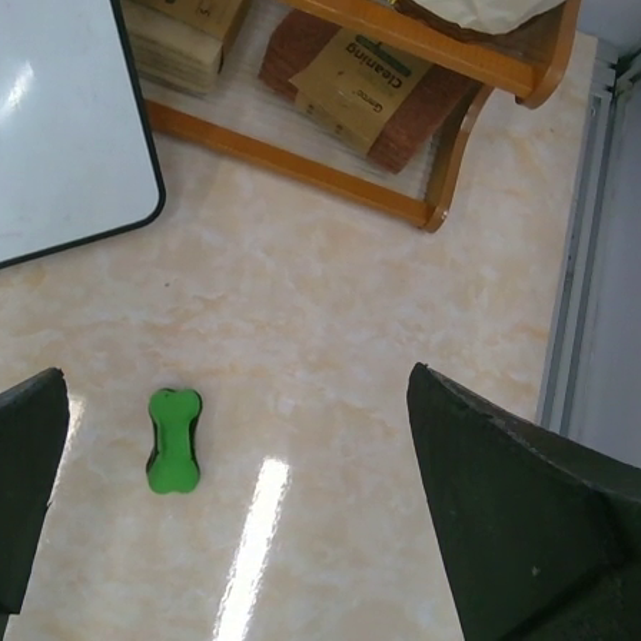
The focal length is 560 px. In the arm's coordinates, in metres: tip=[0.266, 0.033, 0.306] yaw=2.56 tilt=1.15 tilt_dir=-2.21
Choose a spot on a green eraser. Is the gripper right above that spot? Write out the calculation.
Green eraser: at (173, 441)
Going straight down, the gripper lands at: (192, 430)
Offset right in the picture ≈ -0.014 m
Offset up in the picture ≈ -0.008 m
Picture right, in the arm's axes = (cos(yaw), sin(yaw)) = (cos(2.56), sin(2.56)) = (-0.836, 0.549)
Picture up, in the arm's axes = (-sin(yaw), cos(yaw)) = (-0.549, -0.836)
Move = offset right · picture right + offset up · picture up = -0.014 · (-0.836, 0.549) + (-0.008) · (-0.549, -0.836) = (0.016, -0.001) m
New position = tip + move = (0.266, 0.033) + (0.016, -0.001) = (0.282, 0.032) m
Distance to move = √(0.016² + (-0.001)²) = 0.016 m
Lined up (within 0.02 m)? 0.016 < 0.02, so yes
